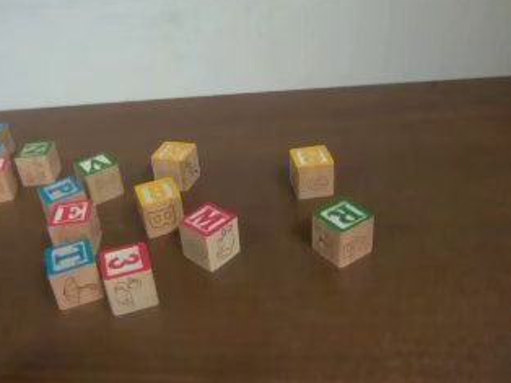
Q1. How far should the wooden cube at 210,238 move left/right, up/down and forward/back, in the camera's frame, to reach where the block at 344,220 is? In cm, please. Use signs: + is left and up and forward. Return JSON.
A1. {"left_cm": -8.8, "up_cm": 1.2, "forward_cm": -0.5}

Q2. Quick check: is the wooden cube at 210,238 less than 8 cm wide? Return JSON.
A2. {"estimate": true}

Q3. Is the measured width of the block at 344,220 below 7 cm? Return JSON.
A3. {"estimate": true}

